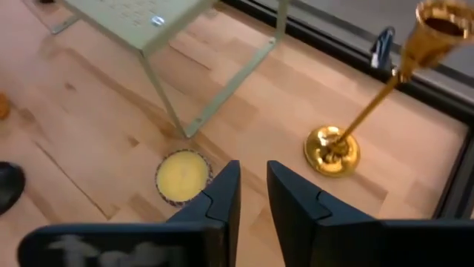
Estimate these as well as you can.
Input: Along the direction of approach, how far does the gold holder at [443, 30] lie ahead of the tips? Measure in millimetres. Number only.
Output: 45
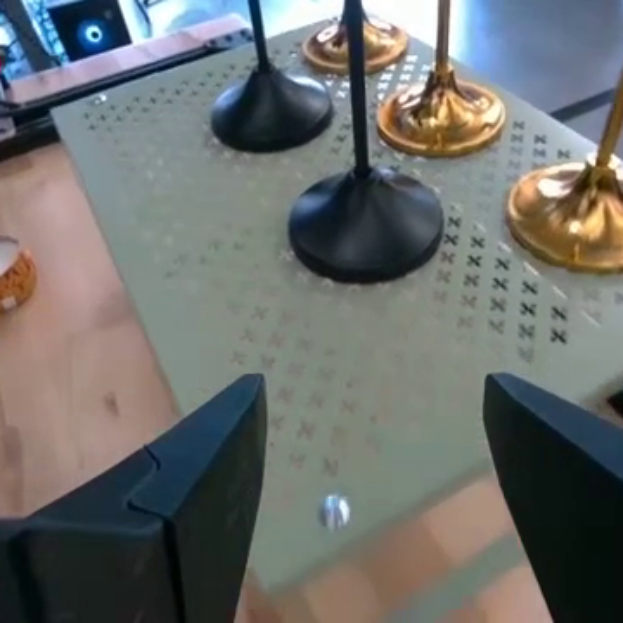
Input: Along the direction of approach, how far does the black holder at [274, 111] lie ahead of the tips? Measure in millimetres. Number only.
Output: 217
